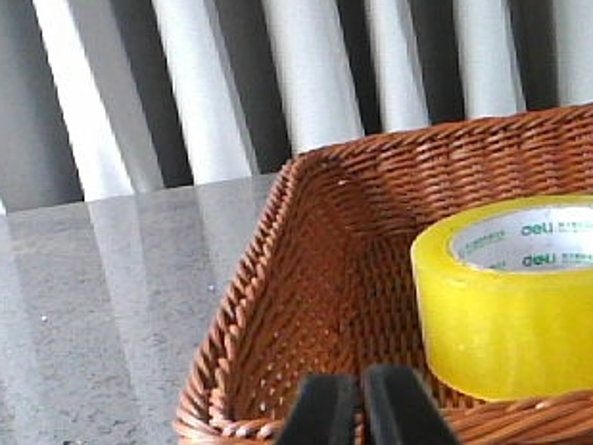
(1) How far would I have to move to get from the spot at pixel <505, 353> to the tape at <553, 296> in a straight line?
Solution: They're about 2.9 centimetres apart.
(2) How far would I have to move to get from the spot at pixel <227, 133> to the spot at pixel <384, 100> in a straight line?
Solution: They're about 13.2 centimetres apart.
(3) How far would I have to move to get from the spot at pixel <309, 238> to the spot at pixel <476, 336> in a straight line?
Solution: They're about 15.7 centimetres apart.
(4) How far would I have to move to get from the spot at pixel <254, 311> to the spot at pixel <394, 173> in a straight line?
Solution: They're about 21.4 centimetres apart.
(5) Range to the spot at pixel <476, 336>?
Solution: Estimated at 34.6 centimetres.
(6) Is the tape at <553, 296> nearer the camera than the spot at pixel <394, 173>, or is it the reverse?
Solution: I'd say the tape at <553, 296>.
